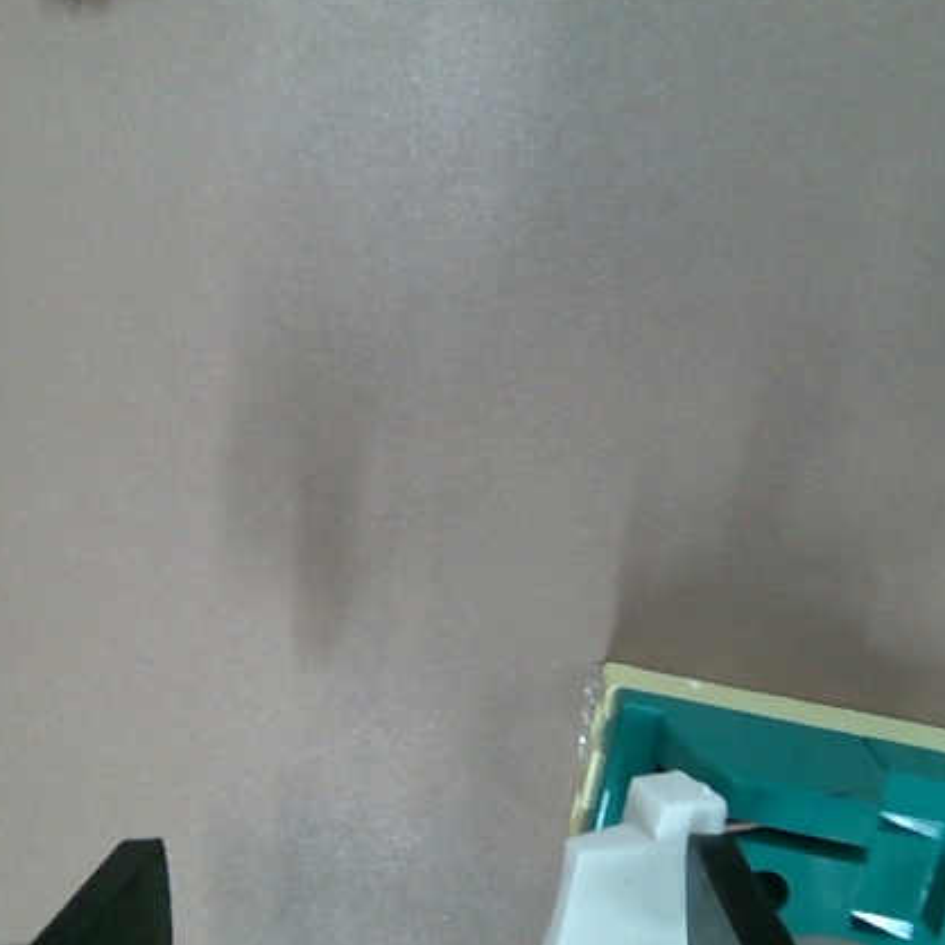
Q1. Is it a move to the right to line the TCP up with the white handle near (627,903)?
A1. yep

